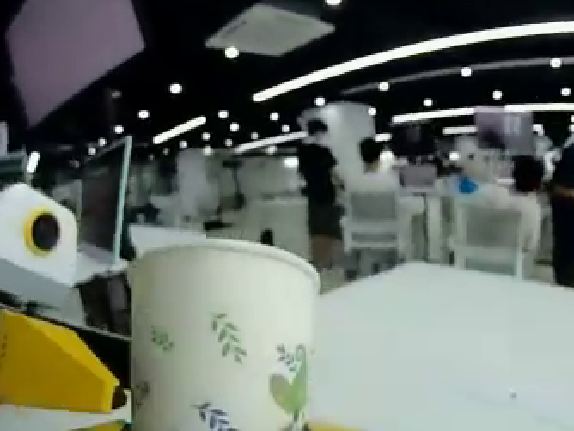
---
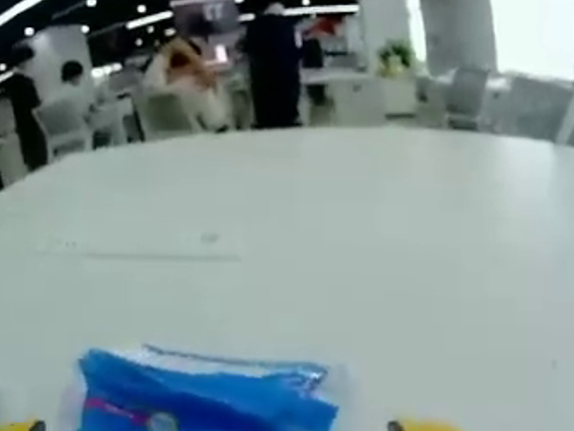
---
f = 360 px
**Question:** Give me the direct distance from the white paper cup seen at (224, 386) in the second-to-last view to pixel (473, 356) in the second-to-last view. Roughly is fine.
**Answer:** 54cm

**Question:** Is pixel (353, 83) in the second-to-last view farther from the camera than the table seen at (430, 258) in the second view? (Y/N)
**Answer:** Y

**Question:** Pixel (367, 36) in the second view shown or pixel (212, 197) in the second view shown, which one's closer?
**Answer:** pixel (212, 197) in the second view shown

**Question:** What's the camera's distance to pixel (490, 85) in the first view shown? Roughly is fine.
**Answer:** 479cm

